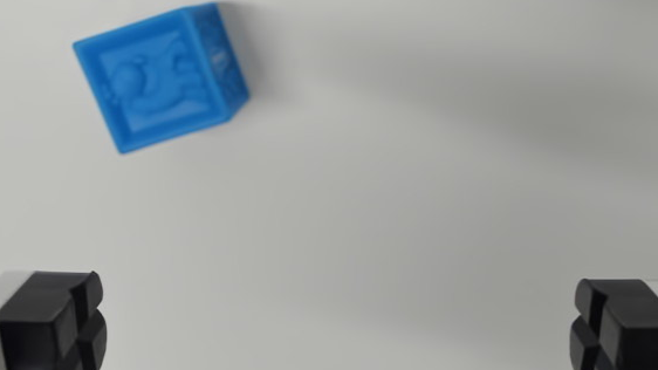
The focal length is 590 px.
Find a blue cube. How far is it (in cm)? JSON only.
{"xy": [163, 74], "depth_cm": 26.9}
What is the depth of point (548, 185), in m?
0.327
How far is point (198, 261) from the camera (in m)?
0.341
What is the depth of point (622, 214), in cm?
33.0
